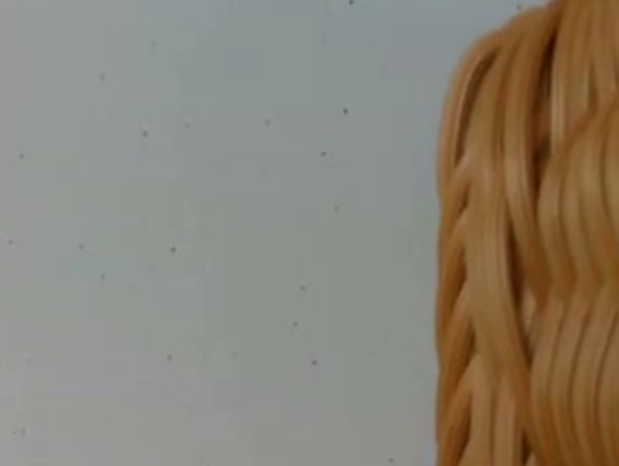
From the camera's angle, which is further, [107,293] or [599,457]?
[107,293]

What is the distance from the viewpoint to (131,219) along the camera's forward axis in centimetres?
24.4

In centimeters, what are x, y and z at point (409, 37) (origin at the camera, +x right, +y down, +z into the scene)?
(2.4, -4.7, 28.3)

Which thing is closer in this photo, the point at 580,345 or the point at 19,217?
the point at 580,345

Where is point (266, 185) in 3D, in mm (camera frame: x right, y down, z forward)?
(-10, -11, 261)

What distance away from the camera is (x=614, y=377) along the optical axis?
0.315 ft

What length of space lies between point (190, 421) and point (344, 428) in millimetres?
37

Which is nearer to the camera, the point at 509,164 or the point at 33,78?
the point at 509,164

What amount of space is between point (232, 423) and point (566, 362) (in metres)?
0.155

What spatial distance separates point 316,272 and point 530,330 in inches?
6.14

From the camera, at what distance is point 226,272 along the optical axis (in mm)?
253

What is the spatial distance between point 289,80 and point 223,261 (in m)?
0.046

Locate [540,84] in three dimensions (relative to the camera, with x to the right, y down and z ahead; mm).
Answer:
(21, -14, 111)

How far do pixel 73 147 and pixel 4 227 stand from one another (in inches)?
0.89

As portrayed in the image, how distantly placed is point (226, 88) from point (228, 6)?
0.019 metres

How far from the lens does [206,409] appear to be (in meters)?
0.246

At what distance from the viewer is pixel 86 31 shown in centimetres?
24.5

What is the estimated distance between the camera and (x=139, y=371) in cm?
24.0

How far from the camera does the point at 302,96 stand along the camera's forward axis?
268 mm

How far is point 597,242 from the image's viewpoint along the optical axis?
0.098 metres

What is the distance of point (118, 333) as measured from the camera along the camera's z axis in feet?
0.785
